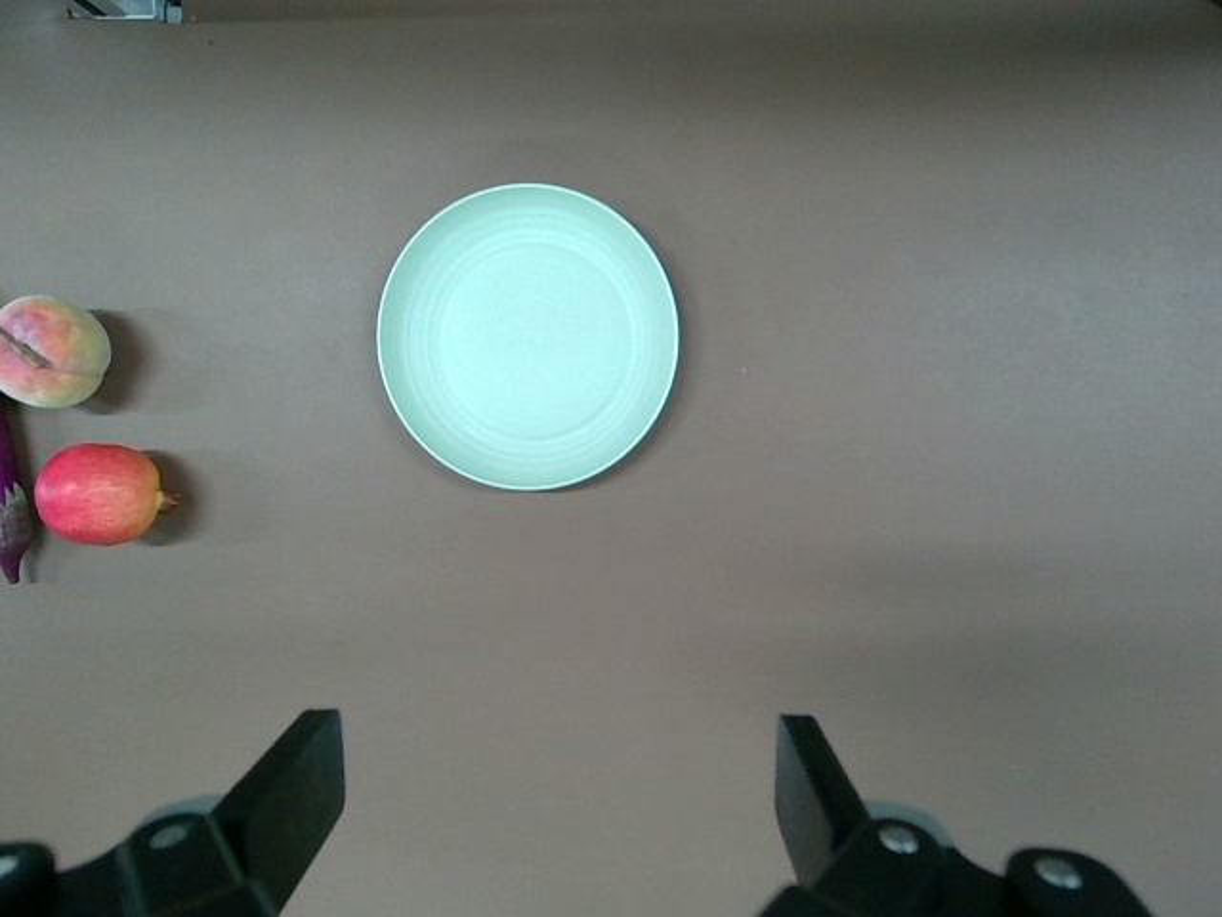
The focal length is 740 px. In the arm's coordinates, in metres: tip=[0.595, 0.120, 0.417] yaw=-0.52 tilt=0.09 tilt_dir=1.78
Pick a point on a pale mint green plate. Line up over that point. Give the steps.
Pale mint green plate: pixel (527, 319)
Spot straight below the gripper: (630, 512)
Gap right in the image ≈ -0.076 m
Gap up in the image ≈ 0.150 m
Image right, in the arm's axes = (cos(yaw), sin(yaw)) = (cos(-0.52), sin(-0.52)) = (0.868, -0.497)
Image up, in the arm's axes = (-sin(yaw), cos(yaw)) = (0.497, 0.868)
Move = gap right * image right + gap up * image up = -0.076 * (0.868, -0.497) + 0.150 * (0.497, 0.868) = (0.009, 0.168) m
Target = tip + move = (0.595, 0.120) + (0.009, 0.168) = (0.604, 0.288) m
Distance to move = sqrt(0.009^2 + 0.168^2) = 0.168 m
Already lined up (within 0.02 m)? 0.168 >= 0.02, so no
